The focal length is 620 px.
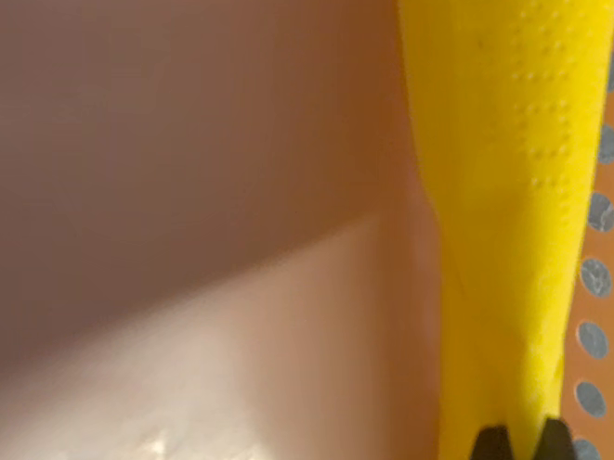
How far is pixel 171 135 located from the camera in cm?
9.9

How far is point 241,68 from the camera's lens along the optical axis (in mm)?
100

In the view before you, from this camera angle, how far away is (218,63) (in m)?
0.10

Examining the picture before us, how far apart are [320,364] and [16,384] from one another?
4.5cm

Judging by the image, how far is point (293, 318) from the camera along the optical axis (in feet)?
0.39

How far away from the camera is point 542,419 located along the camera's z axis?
3.12 inches

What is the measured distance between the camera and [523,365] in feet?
0.25

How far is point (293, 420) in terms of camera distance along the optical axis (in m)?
0.12

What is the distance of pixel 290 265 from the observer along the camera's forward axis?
0.11 metres

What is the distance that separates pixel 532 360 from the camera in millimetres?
76

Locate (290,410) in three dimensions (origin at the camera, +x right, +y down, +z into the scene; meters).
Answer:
(-0.001, 0.029, 0.123)

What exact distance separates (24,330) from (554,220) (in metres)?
0.07

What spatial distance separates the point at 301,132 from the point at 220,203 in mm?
16

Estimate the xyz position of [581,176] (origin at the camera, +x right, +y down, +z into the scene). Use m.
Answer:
(0.030, -0.005, 0.065)

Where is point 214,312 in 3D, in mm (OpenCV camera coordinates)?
(-13, 11, 110)
